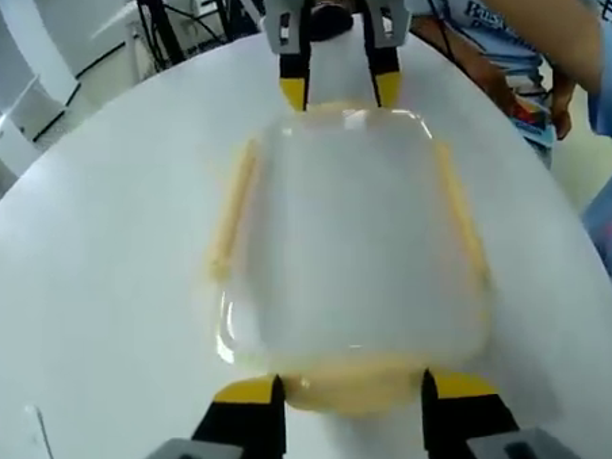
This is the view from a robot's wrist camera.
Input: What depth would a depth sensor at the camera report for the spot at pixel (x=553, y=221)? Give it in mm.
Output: 156 mm
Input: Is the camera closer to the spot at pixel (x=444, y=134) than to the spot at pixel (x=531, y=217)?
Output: No
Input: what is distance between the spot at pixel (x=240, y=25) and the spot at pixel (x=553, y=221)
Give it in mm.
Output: 1944 mm
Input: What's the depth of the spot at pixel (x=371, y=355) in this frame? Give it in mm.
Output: 143 mm
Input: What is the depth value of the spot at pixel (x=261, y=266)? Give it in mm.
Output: 180 mm
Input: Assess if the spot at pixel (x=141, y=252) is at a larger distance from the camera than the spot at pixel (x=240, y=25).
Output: No
